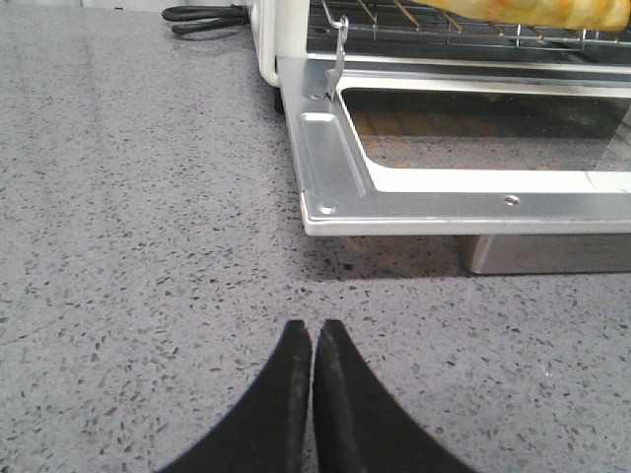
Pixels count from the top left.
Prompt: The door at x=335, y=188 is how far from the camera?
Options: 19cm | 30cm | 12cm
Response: 19cm

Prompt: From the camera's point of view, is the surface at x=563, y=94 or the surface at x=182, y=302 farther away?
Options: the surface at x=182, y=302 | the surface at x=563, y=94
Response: the surface at x=563, y=94

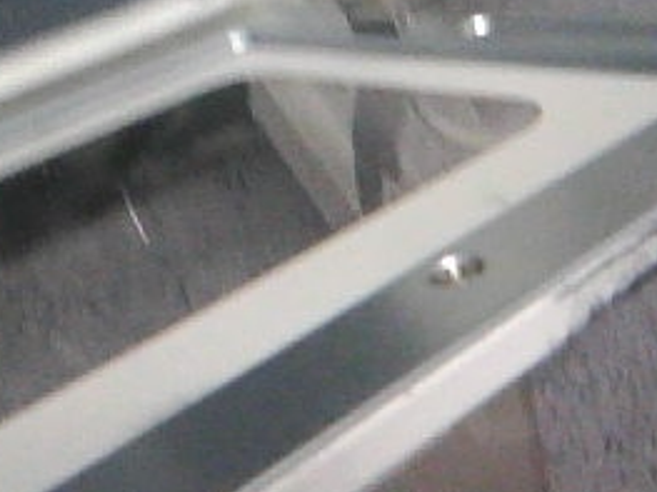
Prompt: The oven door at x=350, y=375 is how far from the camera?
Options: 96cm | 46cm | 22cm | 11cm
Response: 11cm

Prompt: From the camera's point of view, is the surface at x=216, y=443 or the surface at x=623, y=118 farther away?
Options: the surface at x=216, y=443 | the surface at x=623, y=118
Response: the surface at x=623, y=118

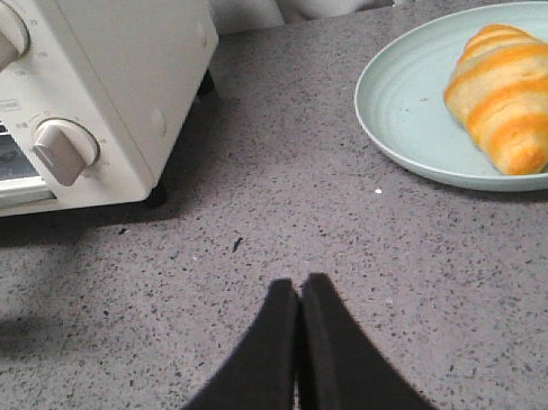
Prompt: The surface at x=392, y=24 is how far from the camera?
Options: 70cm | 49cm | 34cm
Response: 49cm

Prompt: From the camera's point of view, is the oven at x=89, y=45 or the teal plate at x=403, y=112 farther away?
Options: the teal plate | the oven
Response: the teal plate

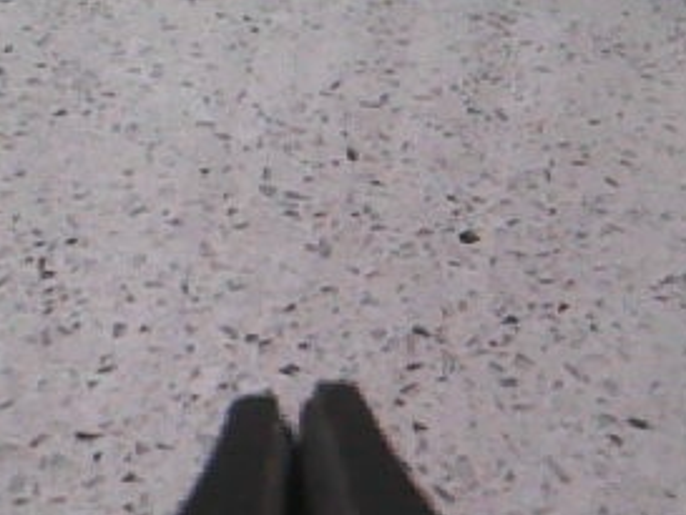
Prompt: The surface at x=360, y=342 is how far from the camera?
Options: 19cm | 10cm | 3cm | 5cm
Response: 19cm

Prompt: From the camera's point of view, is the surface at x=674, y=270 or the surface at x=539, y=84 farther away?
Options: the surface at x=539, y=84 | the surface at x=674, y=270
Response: the surface at x=539, y=84

